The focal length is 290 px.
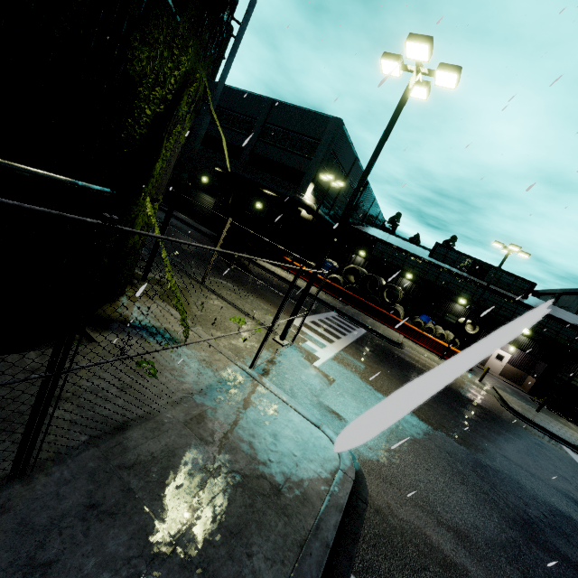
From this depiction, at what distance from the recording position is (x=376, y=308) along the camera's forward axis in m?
25.9

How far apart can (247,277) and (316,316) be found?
17.0 ft

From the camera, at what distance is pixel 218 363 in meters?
7.05

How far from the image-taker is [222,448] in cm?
472

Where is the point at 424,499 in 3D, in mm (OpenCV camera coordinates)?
(2945, 4600, 6305)

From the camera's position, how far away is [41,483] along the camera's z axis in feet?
10.3

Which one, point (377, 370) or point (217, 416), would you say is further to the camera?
point (377, 370)

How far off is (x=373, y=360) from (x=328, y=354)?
355 cm

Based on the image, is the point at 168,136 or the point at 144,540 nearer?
the point at 144,540

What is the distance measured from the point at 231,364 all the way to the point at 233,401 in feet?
4.71

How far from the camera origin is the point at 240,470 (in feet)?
14.7

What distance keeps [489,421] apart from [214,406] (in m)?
14.8

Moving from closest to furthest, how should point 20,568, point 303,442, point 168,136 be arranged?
point 20,568
point 303,442
point 168,136

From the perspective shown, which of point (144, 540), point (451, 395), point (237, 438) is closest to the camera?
point (144, 540)

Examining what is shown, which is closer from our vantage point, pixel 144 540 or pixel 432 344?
pixel 144 540

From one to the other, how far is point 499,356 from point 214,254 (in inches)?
1305

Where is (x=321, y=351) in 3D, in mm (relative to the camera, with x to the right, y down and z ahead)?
(1395, 2655, 12227)

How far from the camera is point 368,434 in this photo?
276 millimetres

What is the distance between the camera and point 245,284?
16875 mm

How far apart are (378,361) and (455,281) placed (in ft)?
71.3

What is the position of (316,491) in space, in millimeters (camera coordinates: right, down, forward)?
(456, 3357, 4785)

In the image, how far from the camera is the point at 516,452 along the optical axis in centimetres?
1183

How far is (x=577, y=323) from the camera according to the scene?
28656 mm
